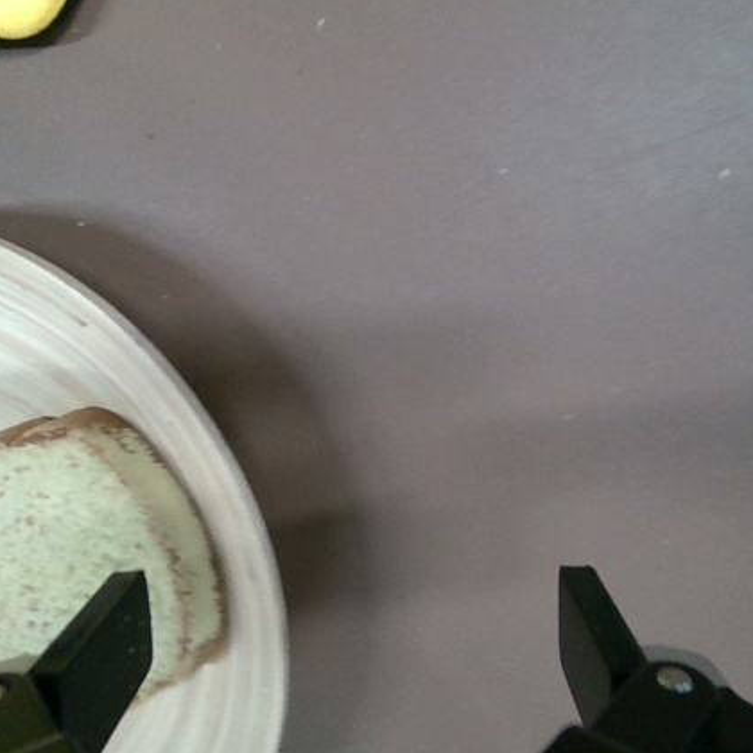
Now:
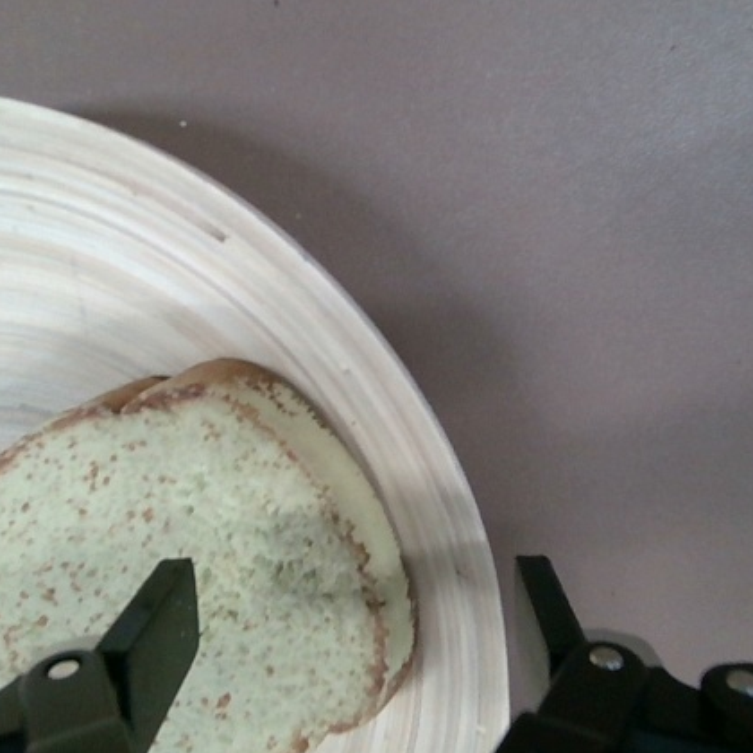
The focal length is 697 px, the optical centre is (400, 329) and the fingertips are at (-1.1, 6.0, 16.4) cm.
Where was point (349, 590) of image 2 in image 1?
[165, 582]
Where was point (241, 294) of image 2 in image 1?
[100, 363]
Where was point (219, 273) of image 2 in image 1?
[85, 347]
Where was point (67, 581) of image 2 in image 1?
out of view
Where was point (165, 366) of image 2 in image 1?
[53, 409]
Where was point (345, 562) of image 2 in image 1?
[161, 561]
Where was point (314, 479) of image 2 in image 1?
[140, 501]
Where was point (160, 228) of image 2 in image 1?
[43, 314]
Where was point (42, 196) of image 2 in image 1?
out of view
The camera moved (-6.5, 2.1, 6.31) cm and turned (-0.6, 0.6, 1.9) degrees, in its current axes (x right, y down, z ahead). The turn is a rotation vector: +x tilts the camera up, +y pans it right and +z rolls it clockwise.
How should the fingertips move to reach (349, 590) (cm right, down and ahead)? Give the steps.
Match in image 1: (165, 582)
Lens distortion: small
Without the rotation = (165, 582) rotated by (0.6, -0.6, -1.9) degrees = (166, 582)
Disparity in x = 166 - 349 = -183 px
Pixels from centre = 166 - 400 = -234 px
Depth = (focal length · move right - pixels from centre · move ahead) / disparity = (697 · (-6.5) - (-234) · 6.31) / (-183) = (-4530.5 - (-1476.54)) / (-183) = -3053.96 / (-183) = 16.7 cm
Right of the camera = (x - centre x) · depth / focal length = (349 - 400) · 16.7 / 697 = -1.2 cm
Down from the camera = (y - centre y) · depth / focal length = (590 - 329) · 16.7 / 697 = 6.3 cm
From the fingertips = (right, down, depth) - fingertips = (-1.2, 6.3, 16.7) - (-1.1, 6.0, 16.4) = (-0.1, 0.3, 0.3) cm
Would closing now pinch that exact spot? yes
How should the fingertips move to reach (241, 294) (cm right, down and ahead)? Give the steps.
Match in image 1: (100, 363)
Lens distortion: small
Without the rotation = (100, 363) rotated by (0.6, -0.6, -1.9) degrees = (93, 366)
Disparity in x = 93 - 241 = -148 px
Pixels from centre = 93 - 400 = -307 px
Depth = (focal length · move right - pixels from centre · move ahead) / disparity = (697 · (-6.5) - (-307) · 6.31) / (-148) = (-4530.5 - (-1937.17)) / (-148) = -2593.33 / (-148) = 17.5 cm
Right of the camera = (x - centre x) · depth / focal length = (241 - 400) · 17.5 / 697 = -4.0 cm
Down from the camera = (y - centre y) · depth / focal length = (294 - 329) · 17.5 / 697 = -0.9 cm
From the fingertips = (right, down, depth) - fingertips = (-4.0, -0.9, 17.5) - (-1.1, 6.0, 16.4) = (-2.9, -6.9, 1.1) cm
Would closing now pinch that exact spot? no
